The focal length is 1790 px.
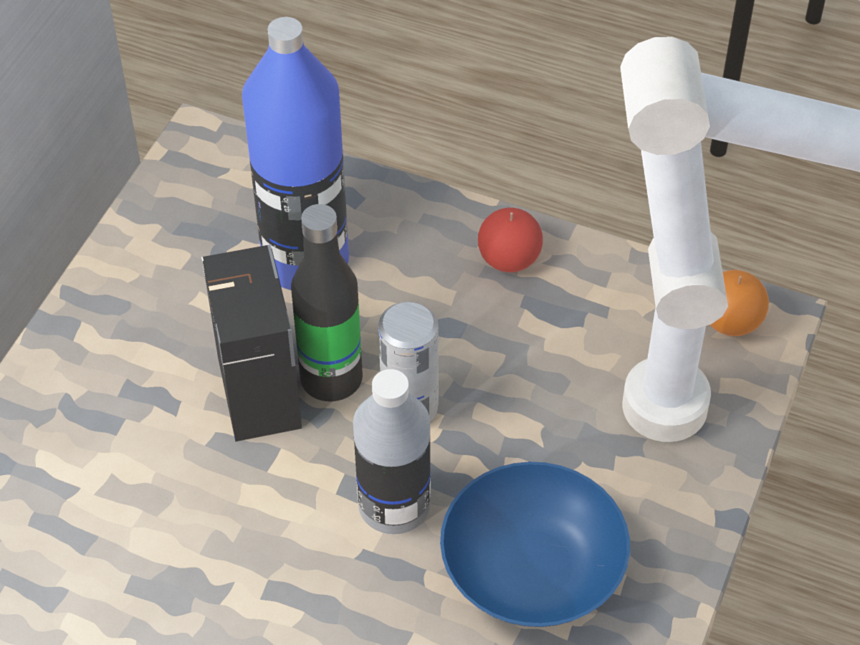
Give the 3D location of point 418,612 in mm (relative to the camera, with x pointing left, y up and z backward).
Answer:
(10, -253, -1563)

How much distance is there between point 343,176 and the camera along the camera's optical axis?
5.603ft

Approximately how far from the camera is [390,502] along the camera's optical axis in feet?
5.149

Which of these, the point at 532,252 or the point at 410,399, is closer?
the point at 410,399

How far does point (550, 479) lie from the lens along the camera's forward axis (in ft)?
5.279

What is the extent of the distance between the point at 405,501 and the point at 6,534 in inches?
14.28

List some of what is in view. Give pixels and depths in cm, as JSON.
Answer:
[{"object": "bowl", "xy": [534, 544], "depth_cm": 160.0}, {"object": "can", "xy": [412, 349], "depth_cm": 157.7}]

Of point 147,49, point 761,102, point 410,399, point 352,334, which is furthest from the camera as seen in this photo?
point 147,49

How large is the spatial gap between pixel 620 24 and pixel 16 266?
1615mm

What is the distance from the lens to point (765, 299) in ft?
5.632

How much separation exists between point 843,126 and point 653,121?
16.1 cm

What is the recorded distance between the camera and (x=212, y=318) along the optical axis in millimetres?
1646

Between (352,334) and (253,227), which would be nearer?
(352,334)

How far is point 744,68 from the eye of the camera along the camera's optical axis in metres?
3.139

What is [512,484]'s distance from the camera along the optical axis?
1610 millimetres

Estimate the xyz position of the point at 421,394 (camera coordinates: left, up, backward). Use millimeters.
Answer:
(8, -66, -1635)

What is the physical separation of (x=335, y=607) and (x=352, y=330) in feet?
0.823

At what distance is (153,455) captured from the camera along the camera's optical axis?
1.664 meters
